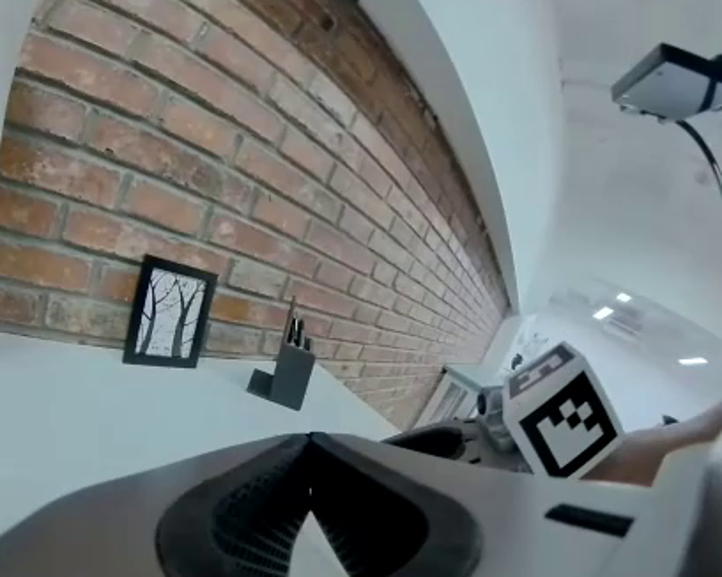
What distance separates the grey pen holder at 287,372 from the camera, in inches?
about 14.8 inches
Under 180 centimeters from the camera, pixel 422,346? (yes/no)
yes
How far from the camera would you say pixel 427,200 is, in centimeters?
about 77.6 centimeters
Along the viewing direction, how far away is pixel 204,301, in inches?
about 13.7 inches
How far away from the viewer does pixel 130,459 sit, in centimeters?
about 14.9 centimeters
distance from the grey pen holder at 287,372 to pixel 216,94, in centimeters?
about 41.0 centimeters
